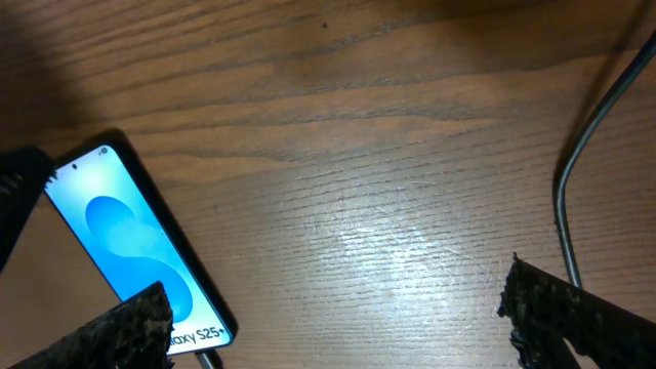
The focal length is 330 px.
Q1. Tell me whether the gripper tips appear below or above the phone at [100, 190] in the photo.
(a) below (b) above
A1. a

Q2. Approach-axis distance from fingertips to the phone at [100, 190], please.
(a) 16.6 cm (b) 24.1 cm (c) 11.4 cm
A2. c

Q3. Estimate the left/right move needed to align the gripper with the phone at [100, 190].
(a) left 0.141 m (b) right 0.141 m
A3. a

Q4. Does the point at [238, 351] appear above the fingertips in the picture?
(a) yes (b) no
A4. b

